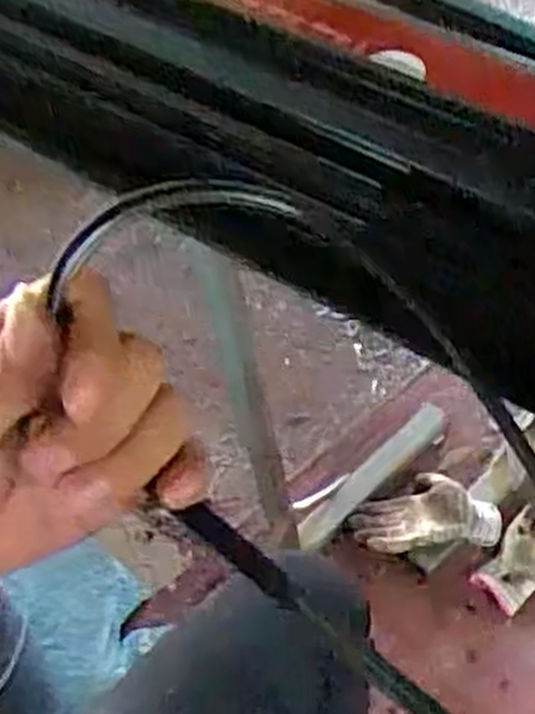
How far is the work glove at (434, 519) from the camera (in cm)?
129.8
